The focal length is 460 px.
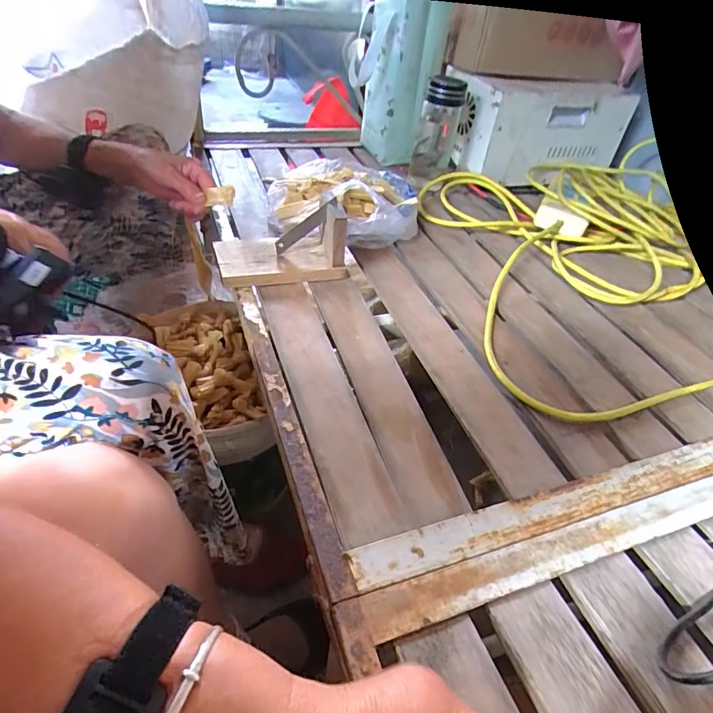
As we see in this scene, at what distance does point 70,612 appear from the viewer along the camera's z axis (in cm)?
20.4

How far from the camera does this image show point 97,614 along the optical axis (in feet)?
0.685

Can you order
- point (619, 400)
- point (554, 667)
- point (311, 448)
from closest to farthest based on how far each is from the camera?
point (554, 667)
point (311, 448)
point (619, 400)

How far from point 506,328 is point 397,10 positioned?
584 millimetres

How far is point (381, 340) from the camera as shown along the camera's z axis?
21.36 inches

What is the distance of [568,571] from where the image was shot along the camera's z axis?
35.8 cm

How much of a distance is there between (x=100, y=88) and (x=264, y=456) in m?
0.561

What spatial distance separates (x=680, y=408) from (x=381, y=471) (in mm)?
345

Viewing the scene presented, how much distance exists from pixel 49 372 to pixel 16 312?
8.6cm

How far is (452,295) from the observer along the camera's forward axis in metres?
0.621

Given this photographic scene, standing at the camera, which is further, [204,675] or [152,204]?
[152,204]

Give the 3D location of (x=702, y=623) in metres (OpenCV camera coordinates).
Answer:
(0.251, 0.194, 0.337)

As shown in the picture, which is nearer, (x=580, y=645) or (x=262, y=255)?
(x=580, y=645)

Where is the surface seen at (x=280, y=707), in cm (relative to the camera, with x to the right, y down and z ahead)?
(-3.4, 15.6, 20.6)

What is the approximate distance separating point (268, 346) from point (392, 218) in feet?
0.957

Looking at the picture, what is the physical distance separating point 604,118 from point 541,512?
805 mm

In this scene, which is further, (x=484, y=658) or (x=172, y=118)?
(x=172, y=118)

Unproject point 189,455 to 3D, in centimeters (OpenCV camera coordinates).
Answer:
(-15.0, 8.9, 41.7)

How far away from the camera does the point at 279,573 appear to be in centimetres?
76.7

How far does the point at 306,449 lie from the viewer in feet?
1.386

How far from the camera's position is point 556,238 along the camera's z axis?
0.732 metres

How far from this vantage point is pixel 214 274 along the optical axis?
2.492ft

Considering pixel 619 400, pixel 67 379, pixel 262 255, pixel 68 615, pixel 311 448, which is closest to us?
pixel 68 615
